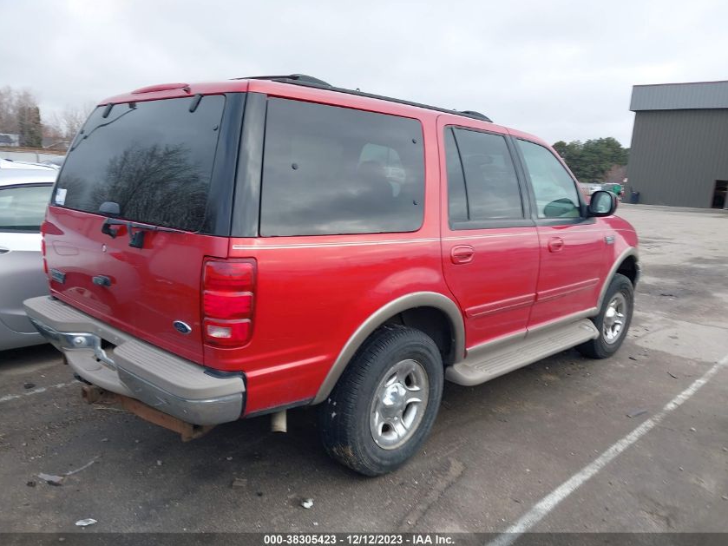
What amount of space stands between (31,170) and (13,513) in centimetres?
337

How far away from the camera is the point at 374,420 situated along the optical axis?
9.51 feet

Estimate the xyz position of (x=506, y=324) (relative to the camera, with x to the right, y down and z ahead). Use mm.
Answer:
(970, 349, 3662)

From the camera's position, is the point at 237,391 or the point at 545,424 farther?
the point at 545,424

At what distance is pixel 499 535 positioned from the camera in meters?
2.62

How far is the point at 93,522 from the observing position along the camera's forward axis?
8.43ft

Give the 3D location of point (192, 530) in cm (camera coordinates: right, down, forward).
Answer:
(-81, 122, 254)

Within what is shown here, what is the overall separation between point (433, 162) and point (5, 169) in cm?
392

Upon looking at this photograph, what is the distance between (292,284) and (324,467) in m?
1.32

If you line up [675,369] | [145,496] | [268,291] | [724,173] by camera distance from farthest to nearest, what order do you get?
[724,173] > [675,369] > [145,496] > [268,291]

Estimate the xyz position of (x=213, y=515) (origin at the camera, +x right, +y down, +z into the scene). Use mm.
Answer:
(-743, 1198, 2657)

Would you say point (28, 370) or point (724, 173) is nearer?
point (28, 370)

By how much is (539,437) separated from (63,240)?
10.5 ft

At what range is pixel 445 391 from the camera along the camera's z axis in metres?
4.30

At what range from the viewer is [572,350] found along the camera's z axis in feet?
17.7

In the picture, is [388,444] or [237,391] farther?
[388,444]

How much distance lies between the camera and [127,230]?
2.60 m

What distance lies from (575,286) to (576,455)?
140 cm

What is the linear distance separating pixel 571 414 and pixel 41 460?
3.49 m

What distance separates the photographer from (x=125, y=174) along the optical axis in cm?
278

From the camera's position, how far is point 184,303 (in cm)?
234

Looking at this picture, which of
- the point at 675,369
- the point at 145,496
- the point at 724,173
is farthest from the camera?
the point at 724,173

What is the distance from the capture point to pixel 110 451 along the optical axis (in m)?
3.19
